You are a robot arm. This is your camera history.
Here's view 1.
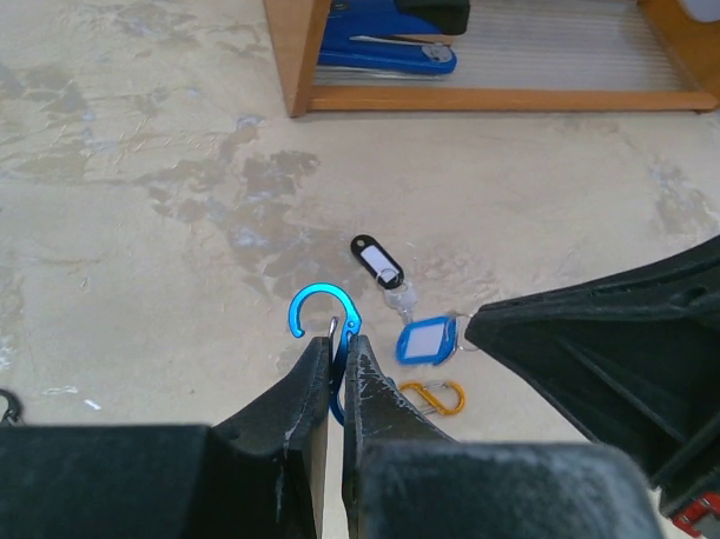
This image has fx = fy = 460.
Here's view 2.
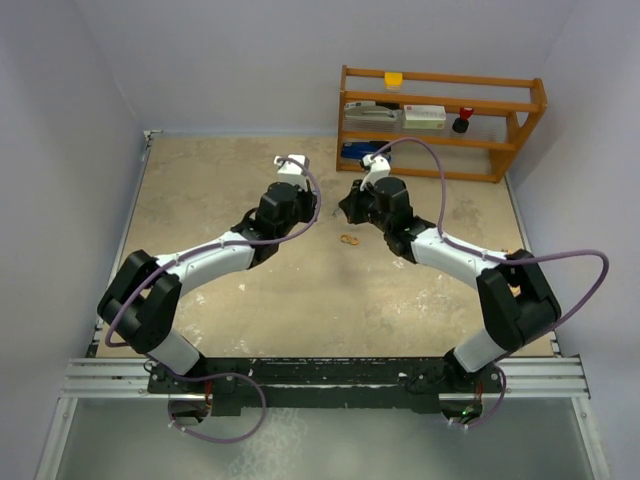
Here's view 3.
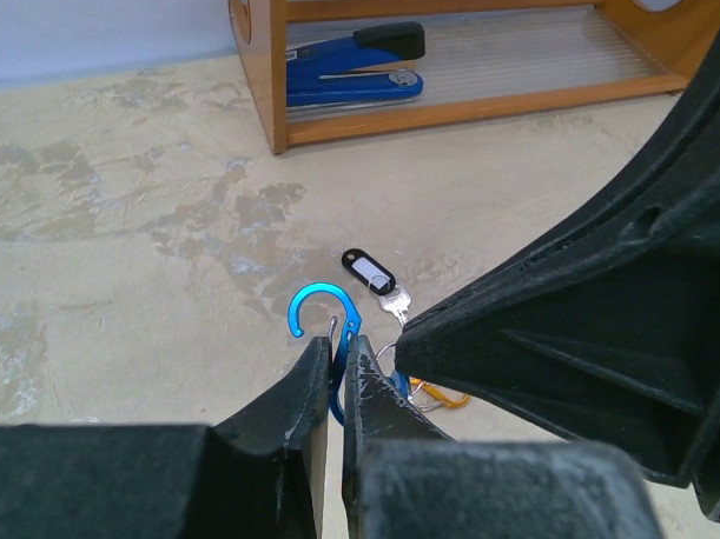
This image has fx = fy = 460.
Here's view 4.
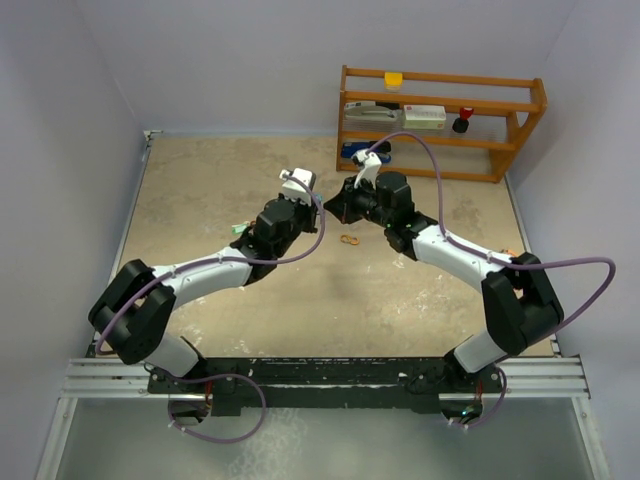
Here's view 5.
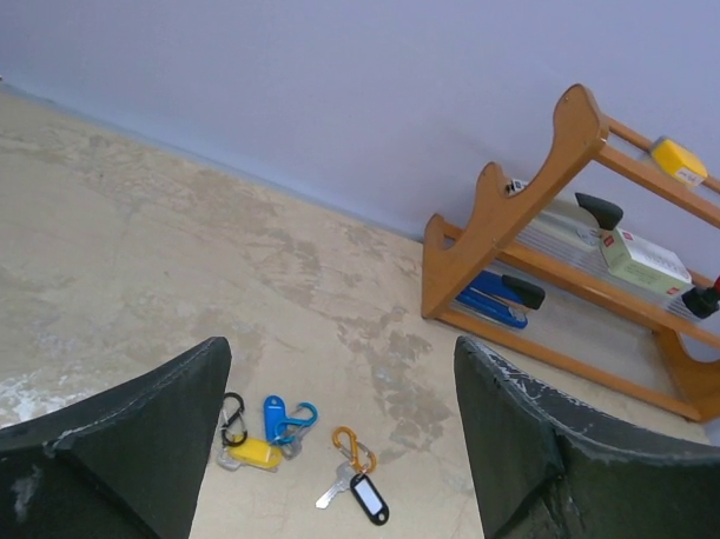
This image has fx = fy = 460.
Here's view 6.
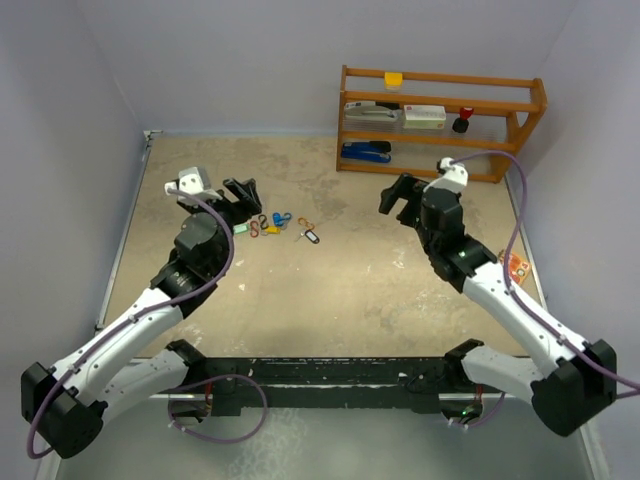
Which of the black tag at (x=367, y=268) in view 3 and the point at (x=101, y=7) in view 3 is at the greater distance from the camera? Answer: The point at (x=101, y=7) in view 3
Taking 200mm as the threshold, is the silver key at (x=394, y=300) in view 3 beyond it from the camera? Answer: Yes
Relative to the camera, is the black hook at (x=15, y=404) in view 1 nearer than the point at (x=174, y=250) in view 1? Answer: Yes
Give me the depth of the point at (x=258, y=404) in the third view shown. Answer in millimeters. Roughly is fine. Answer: Roughly 89mm
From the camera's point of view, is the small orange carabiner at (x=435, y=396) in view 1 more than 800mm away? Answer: No
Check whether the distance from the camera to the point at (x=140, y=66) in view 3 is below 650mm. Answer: Yes
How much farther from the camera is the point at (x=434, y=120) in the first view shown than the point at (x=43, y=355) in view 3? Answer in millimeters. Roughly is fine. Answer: 115mm
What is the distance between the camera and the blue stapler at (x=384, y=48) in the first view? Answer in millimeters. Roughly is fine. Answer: Roughly 396mm
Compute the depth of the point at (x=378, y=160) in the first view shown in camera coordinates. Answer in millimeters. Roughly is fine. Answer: Roughly 379mm
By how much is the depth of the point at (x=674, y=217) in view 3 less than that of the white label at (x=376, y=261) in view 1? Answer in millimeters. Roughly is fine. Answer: 254mm
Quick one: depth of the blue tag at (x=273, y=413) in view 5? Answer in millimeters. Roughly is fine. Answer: Roughly 430mm
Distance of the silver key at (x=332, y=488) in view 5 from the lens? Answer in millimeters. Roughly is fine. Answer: Roughly 414mm
